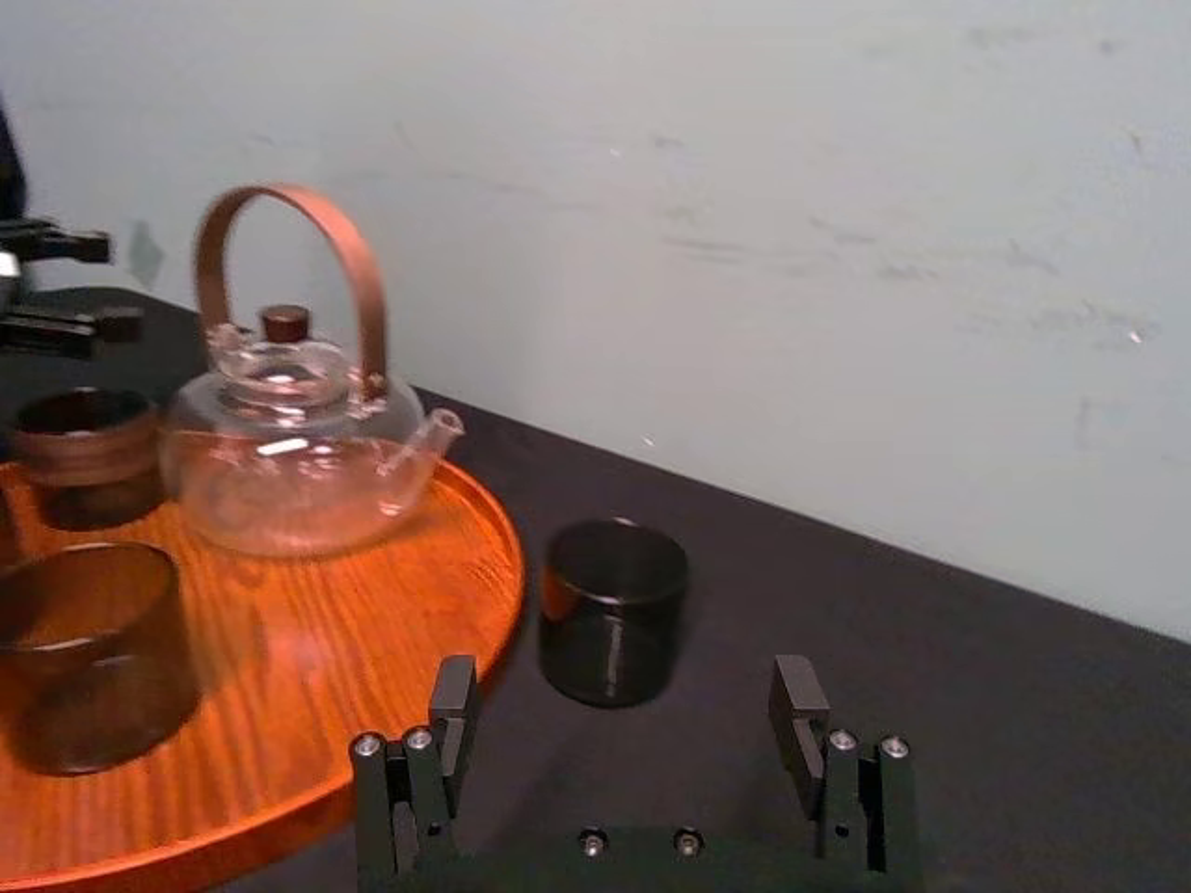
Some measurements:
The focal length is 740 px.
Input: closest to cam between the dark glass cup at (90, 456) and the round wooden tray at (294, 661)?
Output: round wooden tray
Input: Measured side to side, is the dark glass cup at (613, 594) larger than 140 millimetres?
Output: No.
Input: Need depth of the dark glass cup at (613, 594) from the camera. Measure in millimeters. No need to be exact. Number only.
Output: 360
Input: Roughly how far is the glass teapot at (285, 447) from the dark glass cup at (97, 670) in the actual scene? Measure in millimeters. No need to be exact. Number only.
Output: 143
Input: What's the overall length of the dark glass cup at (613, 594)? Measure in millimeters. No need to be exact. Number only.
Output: 85
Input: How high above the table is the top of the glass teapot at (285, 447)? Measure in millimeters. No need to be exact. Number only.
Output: 149
